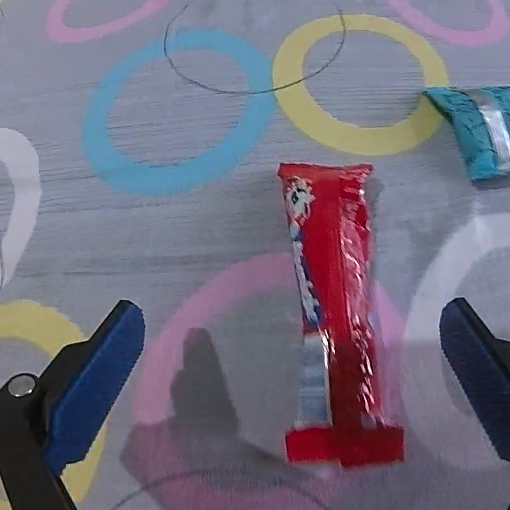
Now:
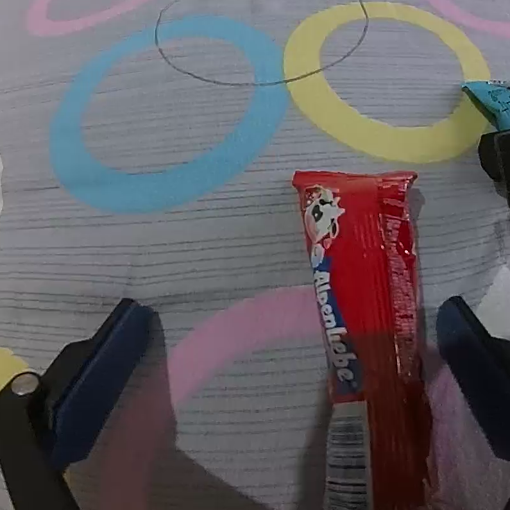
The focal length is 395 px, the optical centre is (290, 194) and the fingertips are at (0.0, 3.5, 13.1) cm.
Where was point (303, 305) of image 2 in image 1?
[285, 266]
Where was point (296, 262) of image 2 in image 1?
[280, 233]
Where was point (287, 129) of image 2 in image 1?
[274, 130]
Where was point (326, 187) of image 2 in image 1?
[302, 177]
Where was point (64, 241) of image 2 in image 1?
[99, 220]
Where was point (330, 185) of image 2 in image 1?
[305, 176]
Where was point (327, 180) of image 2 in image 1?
[303, 171]
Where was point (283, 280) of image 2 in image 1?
[271, 246]
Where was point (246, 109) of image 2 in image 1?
[241, 114]
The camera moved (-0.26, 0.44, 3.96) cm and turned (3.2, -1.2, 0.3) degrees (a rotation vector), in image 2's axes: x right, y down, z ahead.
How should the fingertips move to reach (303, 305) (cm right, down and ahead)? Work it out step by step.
Same point in image 1: (285, 266)
Lens distortion: too large to triangulate
Depth by eye ≈ 11.0 cm
Right of the camera = (x - centre x) × depth / focal length = (303 - 290) × 11.0 / 395 = 0.4 cm
Down from the camera = (y - centre y) × depth / focal length = (305 - 194) × 11.0 / 395 = 3.1 cm
From the fingertips = (right, down, depth) - fingertips = (0.4, 3.1, 11.0) - (0.0, 3.5, 13.1) = (0.4, -0.4, -2.1) cm
Would closing now pinch that exact spot? yes
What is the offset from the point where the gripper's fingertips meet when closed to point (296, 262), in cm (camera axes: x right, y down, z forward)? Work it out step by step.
Same point in image 1: (280, 233)
Lens distortion: small
Corrected for the turn = (280, 233) rotated by (-3.2, 1.2, -0.3) degrees = (288, 255)
Parallax in x = 288 - 296 = -8 px, too small to triangulate
Depth by eye ≈ 11.7 cm
Right of the camera = (x - centre x) × depth / focal length = (296 - 290) × 11.7 / 395 = 0.2 cm
Down from the camera = (y - centre y) × depth / focal length = (262 - 194) × 11.7 / 395 = 2.0 cm
From the fingertips = (right, down, depth) - fingertips = (0.2, 2.0, 11.7) - (0.0, 3.5, 13.1) = (0.2, -1.5, -1.4) cm
Would closing now pinch that exact spot? maybe
